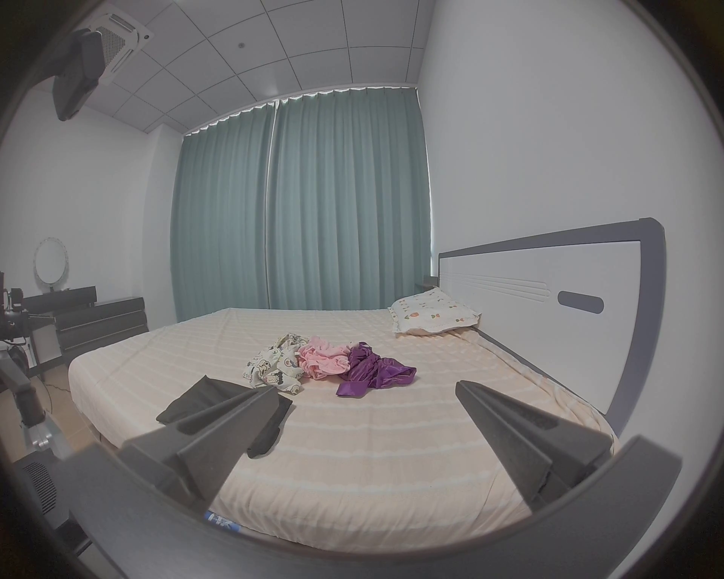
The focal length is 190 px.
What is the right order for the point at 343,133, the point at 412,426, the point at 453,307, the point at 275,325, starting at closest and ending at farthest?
the point at 412,426
the point at 453,307
the point at 275,325
the point at 343,133

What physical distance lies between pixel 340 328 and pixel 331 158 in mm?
1717

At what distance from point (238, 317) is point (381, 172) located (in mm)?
1843

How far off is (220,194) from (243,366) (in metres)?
2.241

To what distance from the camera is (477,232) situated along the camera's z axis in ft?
3.024

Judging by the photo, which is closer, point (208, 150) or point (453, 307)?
point (453, 307)

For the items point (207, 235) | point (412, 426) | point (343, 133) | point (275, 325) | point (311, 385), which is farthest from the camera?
point (207, 235)

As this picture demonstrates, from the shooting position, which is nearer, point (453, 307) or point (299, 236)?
point (453, 307)

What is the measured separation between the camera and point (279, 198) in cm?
184.4

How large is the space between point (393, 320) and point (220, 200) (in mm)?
2344

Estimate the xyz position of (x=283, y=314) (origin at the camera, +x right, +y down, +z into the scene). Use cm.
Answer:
(-62.2, 19.2, 148.3)

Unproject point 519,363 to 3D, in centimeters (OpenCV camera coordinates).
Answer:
(55.5, 26.0, 54.6)

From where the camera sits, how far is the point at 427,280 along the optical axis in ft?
5.846

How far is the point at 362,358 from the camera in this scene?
2.061 feet

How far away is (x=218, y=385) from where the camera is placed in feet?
1.533

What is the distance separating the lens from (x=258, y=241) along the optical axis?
191.2cm

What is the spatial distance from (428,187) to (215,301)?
8.927ft

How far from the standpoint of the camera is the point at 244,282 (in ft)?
6.497

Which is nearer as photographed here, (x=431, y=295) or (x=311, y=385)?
(x=311, y=385)

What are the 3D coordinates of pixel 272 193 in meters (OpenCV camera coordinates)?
(-0.949, -1.028, 1.837)

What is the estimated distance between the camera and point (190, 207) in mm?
1902

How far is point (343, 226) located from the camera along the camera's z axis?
72.94 inches

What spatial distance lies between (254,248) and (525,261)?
7.323 feet
